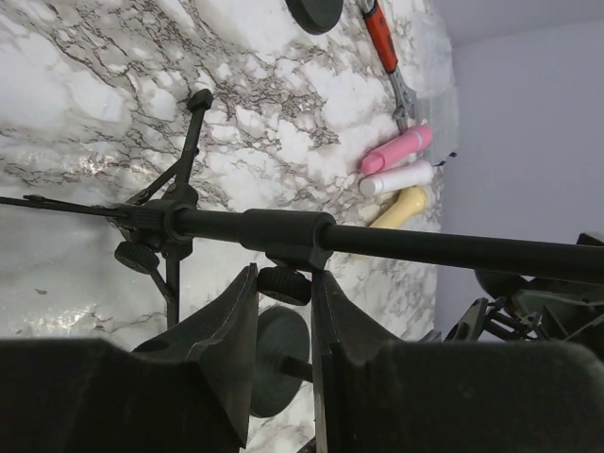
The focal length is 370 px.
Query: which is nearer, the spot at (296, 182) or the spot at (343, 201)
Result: spot at (296, 182)
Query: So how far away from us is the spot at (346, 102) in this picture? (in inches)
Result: 18.7
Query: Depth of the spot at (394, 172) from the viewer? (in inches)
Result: 22.3
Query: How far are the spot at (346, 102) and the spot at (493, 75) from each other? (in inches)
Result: 24.6
